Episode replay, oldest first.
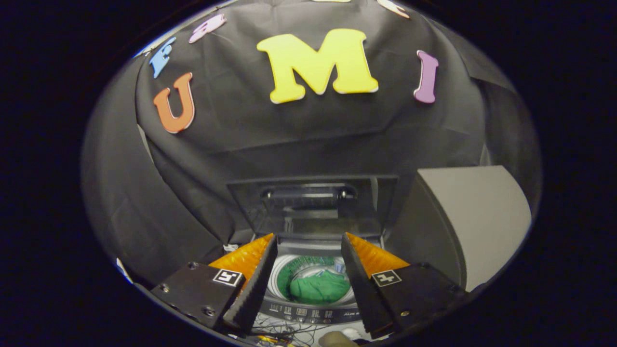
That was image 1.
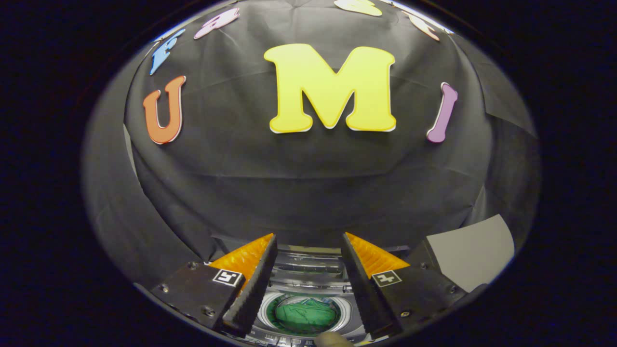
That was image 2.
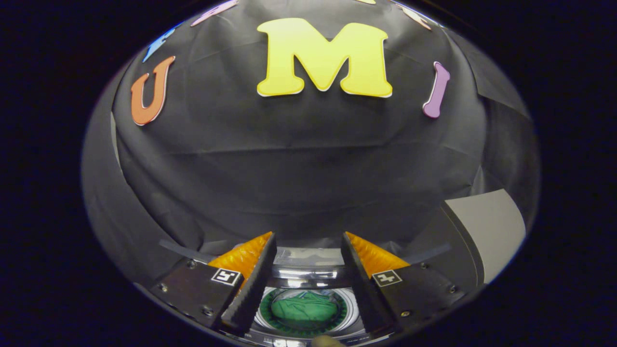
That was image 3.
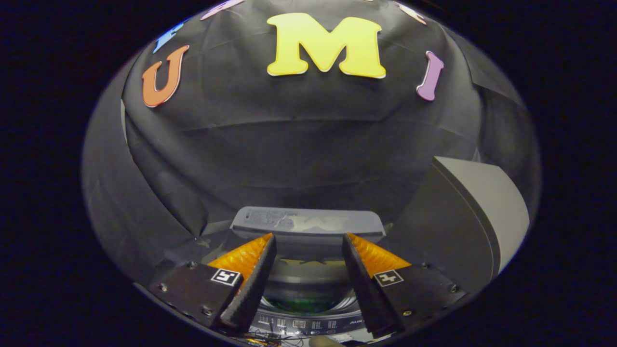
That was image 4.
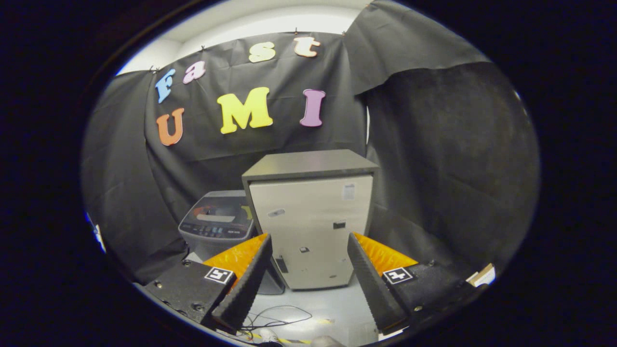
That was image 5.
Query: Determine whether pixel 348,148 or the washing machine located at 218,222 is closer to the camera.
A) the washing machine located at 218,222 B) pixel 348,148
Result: A)
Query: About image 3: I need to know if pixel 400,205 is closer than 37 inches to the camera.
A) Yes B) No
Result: A)
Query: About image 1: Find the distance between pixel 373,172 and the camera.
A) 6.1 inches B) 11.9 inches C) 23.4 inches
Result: C)
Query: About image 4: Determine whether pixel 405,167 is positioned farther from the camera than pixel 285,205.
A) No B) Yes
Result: A)
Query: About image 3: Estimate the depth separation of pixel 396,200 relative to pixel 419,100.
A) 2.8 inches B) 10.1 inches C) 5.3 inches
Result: B)
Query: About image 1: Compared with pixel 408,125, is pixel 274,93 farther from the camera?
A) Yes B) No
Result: B)
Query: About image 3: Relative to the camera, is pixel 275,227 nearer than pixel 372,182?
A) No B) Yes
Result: A)
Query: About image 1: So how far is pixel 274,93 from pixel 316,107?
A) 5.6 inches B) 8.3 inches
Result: A)
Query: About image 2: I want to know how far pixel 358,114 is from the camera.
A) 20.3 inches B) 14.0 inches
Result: B)
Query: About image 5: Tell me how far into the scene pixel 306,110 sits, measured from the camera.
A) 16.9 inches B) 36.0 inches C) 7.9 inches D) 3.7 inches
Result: B)
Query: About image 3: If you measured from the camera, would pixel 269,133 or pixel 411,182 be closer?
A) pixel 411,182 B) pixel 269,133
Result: B)
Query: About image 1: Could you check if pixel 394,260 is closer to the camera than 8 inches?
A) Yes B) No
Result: A)
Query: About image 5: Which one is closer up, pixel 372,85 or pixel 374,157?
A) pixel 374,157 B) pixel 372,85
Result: B)
